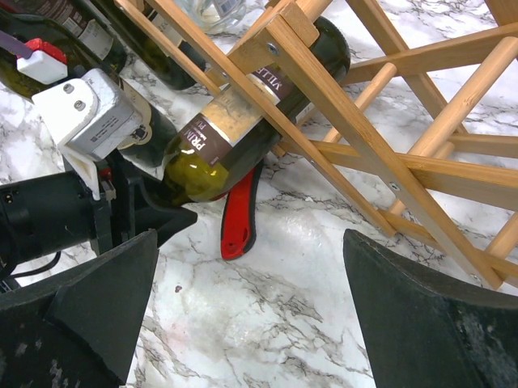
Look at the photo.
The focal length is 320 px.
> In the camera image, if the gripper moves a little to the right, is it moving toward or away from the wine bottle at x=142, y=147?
Away from.
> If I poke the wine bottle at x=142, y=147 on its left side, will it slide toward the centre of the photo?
Yes.
